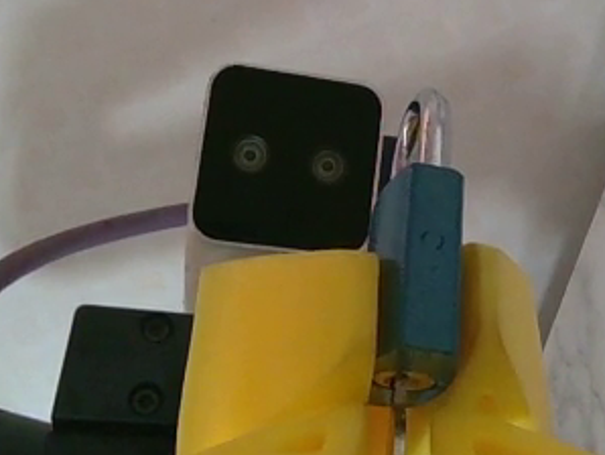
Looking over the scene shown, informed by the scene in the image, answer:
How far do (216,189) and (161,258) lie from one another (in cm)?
48.1

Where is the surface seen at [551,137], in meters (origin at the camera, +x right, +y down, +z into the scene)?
(0.211, -0.076, 0.656)

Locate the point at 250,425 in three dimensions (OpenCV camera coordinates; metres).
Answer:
(-0.006, 0.022, 0.096)

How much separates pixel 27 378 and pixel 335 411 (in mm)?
624

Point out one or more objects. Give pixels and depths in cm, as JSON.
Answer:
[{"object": "key", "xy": [400, 441], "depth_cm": 9.6}]

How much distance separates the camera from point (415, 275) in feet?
0.30

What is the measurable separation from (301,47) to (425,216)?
558 mm

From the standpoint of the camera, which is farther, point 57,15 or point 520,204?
point 520,204

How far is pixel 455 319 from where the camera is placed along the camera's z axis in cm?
9.1

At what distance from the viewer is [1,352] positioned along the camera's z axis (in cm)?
66.3

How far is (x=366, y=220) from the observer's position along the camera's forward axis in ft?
0.61

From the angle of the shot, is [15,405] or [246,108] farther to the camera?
[15,405]

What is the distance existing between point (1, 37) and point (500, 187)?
1.355ft

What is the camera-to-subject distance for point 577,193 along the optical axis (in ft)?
2.18

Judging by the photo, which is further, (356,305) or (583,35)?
(583,35)

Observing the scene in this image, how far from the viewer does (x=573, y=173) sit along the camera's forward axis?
66.2 centimetres

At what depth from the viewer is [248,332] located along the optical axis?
0.337 ft

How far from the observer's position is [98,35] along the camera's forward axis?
62.7 cm
